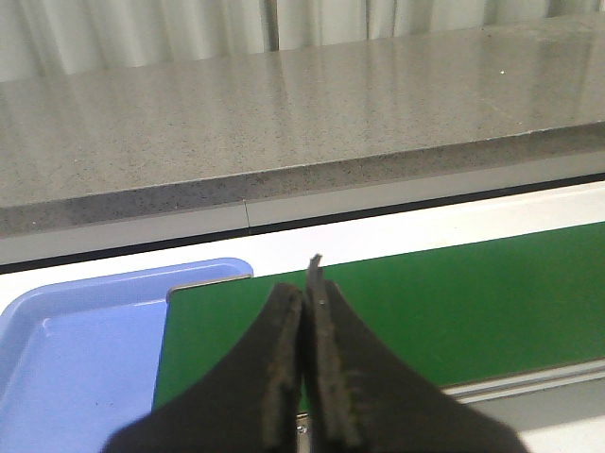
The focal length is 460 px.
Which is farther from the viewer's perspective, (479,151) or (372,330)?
(479,151)

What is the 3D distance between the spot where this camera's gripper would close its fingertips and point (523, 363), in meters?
0.276

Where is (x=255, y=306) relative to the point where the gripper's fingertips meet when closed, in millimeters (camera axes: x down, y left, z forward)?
(52, 41, 287)

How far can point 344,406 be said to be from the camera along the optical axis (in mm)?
61

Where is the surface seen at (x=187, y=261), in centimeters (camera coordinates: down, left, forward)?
(6.7, 14.2, 57.3)

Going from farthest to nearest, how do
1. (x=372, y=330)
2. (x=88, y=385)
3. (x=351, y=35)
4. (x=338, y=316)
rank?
(x=351, y=35)
(x=88, y=385)
(x=372, y=330)
(x=338, y=316)

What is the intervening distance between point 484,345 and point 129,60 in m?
0.936

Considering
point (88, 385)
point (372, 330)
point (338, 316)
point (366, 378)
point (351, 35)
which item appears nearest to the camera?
point (366, 378)

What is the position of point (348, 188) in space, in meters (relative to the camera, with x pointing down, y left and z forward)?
(-0.025, -0.058, 0.596)

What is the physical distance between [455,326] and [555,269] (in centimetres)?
11.6

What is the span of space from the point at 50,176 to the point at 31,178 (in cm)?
2.3

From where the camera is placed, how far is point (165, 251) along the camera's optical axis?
23.52 inches

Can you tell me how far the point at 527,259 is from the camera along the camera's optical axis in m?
0.423

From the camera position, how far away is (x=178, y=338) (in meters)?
0.379

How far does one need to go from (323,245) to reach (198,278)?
0.158 m

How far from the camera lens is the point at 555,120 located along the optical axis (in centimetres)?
60.8

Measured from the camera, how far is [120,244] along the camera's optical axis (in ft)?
1.949

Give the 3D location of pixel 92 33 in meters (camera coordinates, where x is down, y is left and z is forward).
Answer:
(-0.362, 0.437, 0.976)

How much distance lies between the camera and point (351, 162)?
0.575 meters

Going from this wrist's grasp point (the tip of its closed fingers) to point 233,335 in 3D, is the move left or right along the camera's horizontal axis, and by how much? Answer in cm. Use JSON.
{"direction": "left", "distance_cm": 5.6}

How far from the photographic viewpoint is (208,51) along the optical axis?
101.5 cm

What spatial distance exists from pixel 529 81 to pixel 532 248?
0.417m

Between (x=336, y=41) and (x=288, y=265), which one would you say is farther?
(x=336, y=41)

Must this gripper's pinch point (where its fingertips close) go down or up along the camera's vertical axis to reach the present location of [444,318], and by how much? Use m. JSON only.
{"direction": "down", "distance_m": 0.055}

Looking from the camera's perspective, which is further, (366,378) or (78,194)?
(78,194)

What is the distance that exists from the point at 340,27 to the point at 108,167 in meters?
0.625

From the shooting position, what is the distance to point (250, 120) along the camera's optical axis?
2.310ft
